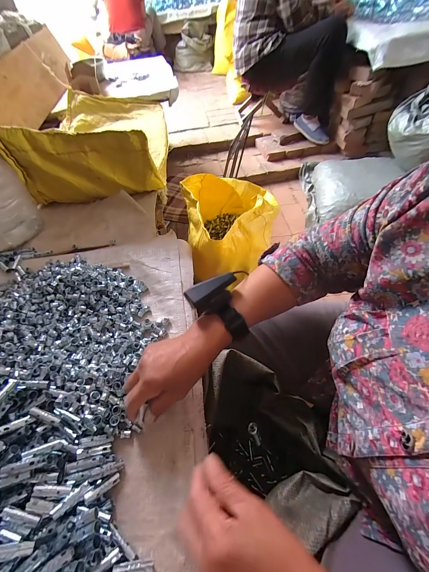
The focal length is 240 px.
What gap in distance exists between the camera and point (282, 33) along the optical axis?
45.77 inches

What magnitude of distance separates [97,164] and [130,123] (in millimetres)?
503

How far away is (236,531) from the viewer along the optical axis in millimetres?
198

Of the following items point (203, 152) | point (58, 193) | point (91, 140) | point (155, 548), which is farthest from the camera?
point (203, 152)

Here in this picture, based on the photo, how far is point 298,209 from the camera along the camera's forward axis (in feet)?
4.41

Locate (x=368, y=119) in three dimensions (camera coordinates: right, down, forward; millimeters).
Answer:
(818, -902, 1315)

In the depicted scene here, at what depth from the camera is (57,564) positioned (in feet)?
0.74

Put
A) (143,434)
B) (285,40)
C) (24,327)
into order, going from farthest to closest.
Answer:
(285,40)
(24,327)
(143,434)

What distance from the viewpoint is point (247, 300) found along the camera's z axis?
0.33 metres

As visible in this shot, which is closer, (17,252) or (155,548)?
(155,548)

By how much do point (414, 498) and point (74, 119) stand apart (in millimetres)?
1131

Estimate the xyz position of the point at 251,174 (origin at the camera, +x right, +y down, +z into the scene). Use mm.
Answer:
(213, -685, 1443)

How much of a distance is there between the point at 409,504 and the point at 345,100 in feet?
5.42

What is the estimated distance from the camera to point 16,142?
430 mm

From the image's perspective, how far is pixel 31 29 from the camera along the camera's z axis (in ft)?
2.45

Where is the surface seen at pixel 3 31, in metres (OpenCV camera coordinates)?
(-0.644, -0.778, 0.646)

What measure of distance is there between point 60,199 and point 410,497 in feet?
2.52

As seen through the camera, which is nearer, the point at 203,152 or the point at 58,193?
the point at 58,193

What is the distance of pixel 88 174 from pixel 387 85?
1574 millimetres

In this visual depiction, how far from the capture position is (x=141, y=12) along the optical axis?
1287mm

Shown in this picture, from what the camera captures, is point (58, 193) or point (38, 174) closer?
point (38, 174)

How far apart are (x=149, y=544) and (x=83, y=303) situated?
328 millimetres

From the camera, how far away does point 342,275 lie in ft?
1.06
